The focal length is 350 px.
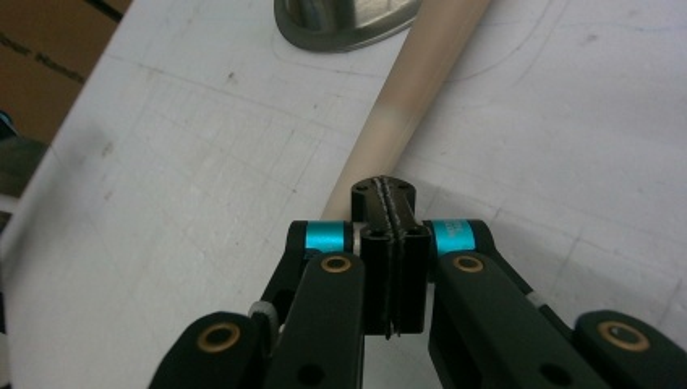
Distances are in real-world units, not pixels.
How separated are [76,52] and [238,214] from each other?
185.4cm

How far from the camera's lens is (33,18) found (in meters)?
1.391

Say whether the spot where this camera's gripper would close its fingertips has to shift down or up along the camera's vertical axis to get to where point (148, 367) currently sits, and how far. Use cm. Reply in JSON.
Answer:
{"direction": "down", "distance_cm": 7.3}

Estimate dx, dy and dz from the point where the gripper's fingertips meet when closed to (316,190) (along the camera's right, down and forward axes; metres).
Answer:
(-0.020, -0.010, 0.027)

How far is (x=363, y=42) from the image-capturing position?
0.151 metres

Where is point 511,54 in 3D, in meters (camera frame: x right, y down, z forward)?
(0.053, -0.044, 0.111)

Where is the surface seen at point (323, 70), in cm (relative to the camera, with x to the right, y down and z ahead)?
(-0.9, -5.7, 16.3)

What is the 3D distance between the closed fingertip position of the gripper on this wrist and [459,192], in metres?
0.028

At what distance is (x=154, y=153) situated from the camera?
9.36 inches

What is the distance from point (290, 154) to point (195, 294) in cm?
7.8

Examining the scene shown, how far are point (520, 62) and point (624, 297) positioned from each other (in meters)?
0.071

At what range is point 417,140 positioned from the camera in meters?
0.120

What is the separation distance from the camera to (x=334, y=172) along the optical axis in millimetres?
137

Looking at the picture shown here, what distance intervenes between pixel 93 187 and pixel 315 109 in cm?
23.2

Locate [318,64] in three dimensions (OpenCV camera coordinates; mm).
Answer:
(-12, -62, 166)

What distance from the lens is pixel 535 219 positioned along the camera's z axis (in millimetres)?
91

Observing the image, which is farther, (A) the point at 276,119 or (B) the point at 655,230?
(A) the point at 276,119

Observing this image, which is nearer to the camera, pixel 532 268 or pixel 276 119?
pixel 532 268

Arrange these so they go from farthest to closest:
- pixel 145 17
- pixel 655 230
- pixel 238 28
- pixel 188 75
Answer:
pixel 145 17 > pixel 188 75 > pixel 238 28 > pixel 655 230

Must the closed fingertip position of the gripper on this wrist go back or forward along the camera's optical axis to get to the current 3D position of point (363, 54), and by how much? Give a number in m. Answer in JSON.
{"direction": "forward", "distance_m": 0.038}

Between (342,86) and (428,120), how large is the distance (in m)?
0.048

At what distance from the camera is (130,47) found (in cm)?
35.5

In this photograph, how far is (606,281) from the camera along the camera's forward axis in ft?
0.259

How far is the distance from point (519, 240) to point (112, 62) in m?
0.438

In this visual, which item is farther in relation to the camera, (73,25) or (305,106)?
(73,25)

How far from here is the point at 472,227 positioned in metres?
0.080

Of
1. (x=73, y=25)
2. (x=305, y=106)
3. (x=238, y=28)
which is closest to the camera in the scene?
(x=305, y=106)
